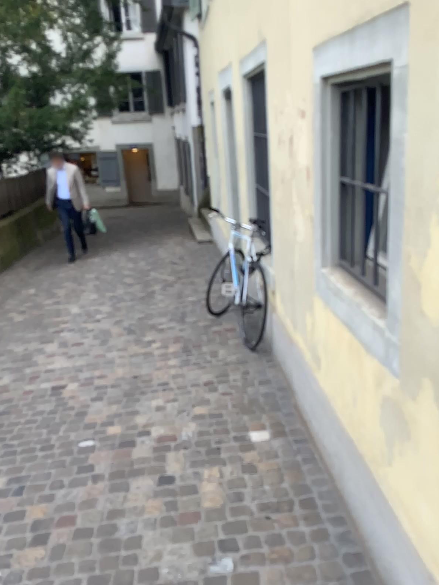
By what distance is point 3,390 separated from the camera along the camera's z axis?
4148 mm

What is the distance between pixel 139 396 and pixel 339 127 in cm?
223

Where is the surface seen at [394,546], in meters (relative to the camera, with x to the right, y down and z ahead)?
(0.55, 0.80, 1.79)

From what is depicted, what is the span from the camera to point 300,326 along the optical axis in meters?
3.41

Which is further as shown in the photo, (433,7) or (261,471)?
(261,471)

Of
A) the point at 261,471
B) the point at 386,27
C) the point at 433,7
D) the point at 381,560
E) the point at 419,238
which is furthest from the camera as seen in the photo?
the point at 261,471

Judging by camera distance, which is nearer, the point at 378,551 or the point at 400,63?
the point at 400,63

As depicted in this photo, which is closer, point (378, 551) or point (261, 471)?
point (378, 551)

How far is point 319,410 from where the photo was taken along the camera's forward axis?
282 cm

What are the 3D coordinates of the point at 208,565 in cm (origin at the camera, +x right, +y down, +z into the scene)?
(-4, 102, 215)

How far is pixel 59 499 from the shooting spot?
2686 millimetres

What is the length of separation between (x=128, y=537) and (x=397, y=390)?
131cm

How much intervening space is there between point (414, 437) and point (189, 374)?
8.37 feet

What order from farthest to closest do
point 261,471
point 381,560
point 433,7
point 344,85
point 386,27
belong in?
point 261,471
point 344,85
point 381,560
point 386,27
point 433,7

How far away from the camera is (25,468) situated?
3.00 meters

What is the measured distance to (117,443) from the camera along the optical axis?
3.17m

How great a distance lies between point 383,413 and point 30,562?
1.49 m

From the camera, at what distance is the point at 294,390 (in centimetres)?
355

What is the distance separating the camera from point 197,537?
2320 millimetres

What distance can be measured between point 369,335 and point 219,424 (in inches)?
59.5

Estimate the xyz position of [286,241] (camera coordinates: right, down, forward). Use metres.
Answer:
(0.43, -0.33, 3.74)

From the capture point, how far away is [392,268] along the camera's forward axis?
1657 mm

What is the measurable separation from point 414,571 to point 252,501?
3.26 feet
